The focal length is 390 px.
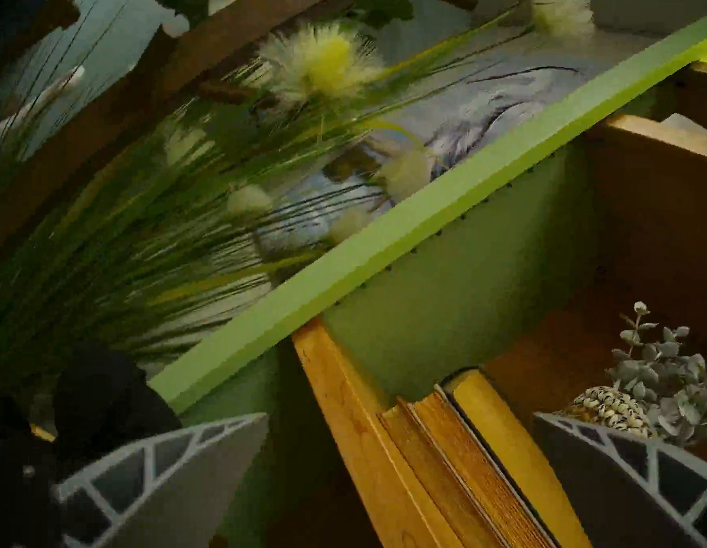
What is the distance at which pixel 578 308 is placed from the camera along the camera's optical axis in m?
0.533

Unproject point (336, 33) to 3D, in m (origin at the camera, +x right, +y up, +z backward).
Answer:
(-0.022, 0.266, -0.431)

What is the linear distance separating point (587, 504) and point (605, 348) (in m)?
0.493

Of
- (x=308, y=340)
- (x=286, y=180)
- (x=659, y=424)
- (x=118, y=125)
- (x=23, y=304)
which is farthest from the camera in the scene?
(x=286, y=180)

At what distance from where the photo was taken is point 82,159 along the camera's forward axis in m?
0.492

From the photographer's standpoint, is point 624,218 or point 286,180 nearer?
point 624,218

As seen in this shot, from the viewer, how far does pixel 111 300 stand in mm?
791

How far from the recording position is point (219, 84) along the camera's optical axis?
0.521m

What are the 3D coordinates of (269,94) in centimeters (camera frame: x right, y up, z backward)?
(-11.5, 24.1, -53.4)

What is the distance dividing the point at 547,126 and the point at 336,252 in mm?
248

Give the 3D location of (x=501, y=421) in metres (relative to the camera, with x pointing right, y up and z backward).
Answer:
(0.108, -0.109, -0.270)

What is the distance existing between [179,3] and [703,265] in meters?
1.492

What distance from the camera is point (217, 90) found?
1.710 ft

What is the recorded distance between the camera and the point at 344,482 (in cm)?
50.5

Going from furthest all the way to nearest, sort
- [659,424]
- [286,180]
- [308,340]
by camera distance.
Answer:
[286,180]
[308,340]
[659,424]

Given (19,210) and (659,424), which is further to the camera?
(19,210)

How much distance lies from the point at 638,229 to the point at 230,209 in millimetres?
685

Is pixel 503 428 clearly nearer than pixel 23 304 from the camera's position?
Yes

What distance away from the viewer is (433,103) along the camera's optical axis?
120.6 centimetres

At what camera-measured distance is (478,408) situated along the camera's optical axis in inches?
10.79

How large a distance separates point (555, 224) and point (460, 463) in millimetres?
333

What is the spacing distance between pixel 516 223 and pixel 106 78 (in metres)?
1.721

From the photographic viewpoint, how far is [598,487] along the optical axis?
70 millimetres
